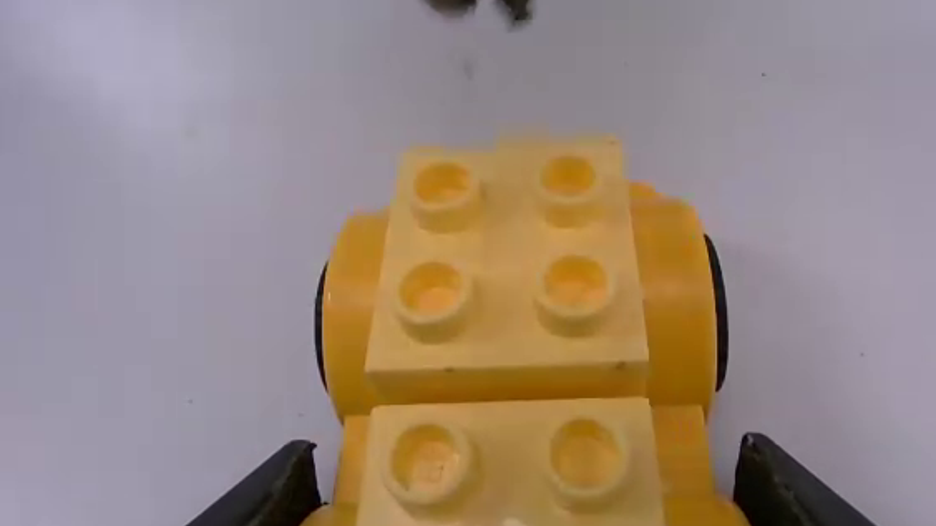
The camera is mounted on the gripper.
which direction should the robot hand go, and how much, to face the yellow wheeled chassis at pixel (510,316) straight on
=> left: 0.1 inches and up: 1.3 inches
